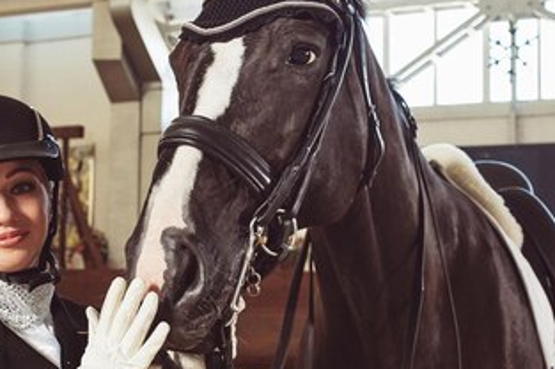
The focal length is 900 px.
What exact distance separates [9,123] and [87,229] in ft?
31.2

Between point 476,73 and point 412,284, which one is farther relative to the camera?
point 476,73

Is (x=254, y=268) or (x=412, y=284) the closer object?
(x=254, y=268)

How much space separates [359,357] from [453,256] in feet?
1.02

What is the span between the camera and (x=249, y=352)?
30.2 ft

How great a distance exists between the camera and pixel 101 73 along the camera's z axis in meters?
12.7

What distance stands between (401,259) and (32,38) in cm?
1413

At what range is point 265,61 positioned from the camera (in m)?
1.28

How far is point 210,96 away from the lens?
4.04 ft

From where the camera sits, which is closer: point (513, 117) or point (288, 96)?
point (288, 96)

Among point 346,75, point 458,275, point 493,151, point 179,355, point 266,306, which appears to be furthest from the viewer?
point 493,151

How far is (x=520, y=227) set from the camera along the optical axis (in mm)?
2240

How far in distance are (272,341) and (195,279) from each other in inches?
323

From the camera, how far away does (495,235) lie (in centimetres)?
206

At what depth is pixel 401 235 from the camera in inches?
65.5

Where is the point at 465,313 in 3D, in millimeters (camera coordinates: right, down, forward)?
(378, 258, 1784)

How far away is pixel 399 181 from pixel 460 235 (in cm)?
28

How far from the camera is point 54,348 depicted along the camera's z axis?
1.28 m

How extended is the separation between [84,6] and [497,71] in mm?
5838

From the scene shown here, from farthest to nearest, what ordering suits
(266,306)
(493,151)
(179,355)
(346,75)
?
(493,151), (266,306), (346,75), (179,355)

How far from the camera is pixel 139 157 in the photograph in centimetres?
1277

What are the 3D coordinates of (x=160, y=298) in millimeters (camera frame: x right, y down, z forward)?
(-141, 138, 1077)

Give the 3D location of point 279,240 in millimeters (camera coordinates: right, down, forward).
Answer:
(3, 78, 1249)
